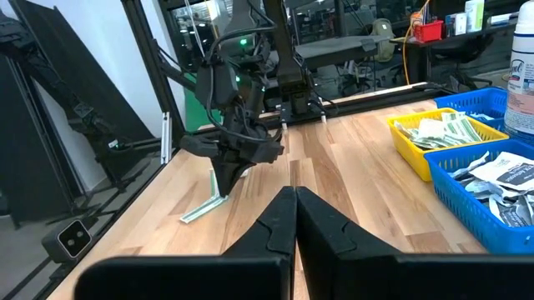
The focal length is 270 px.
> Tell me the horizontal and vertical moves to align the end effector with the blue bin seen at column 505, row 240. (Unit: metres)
right by 0.189 m and down by 0.098 m
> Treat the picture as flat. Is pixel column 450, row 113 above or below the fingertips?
above
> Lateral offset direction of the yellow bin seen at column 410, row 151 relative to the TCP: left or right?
right
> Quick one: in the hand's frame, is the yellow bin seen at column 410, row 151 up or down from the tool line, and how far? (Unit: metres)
down by 0.085 m
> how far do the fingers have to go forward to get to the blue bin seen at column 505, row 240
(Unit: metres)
around 0.093 m
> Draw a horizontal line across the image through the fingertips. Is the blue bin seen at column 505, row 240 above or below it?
below
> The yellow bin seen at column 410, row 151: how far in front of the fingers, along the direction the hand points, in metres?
around 0.277 m
